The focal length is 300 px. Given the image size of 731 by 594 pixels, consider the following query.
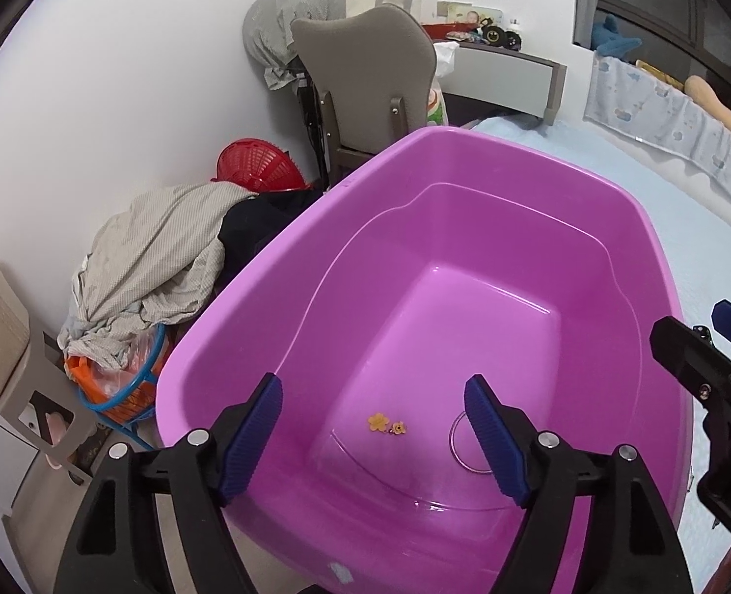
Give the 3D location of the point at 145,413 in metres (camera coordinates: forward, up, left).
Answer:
(0.599, -0.307, 0.591)

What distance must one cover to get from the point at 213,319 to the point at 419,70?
0.74 meters

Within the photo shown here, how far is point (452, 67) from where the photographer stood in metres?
0.64

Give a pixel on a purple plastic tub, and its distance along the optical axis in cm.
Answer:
(496, 146), 26.4 cm

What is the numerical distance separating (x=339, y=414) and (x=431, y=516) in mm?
134

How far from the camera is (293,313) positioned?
0.18 meters

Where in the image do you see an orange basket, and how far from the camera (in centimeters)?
(123,389), 48.9 centimeters

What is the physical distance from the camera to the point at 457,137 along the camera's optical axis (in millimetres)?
278

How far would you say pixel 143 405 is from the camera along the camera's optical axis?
1.898 feet

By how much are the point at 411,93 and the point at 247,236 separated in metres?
0.55

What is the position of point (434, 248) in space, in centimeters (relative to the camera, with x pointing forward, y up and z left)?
(37.7, 6.2, -8.8)

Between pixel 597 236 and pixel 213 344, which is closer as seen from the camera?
pixel 213 344

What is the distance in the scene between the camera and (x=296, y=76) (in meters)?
0.85

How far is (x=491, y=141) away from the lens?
0.865 ft

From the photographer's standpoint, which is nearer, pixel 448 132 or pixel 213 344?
pixel 213 344

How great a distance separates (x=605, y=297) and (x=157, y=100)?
48.46 inches

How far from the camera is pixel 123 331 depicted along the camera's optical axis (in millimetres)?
584

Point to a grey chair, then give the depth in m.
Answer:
(369, 74), 0.645 m

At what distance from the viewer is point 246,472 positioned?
2.90 inches

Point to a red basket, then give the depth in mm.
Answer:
(256, 170), 878 mm

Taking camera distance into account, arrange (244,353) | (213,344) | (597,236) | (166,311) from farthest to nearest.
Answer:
(166,311) → (597,236) → (244,353) → (213,344)
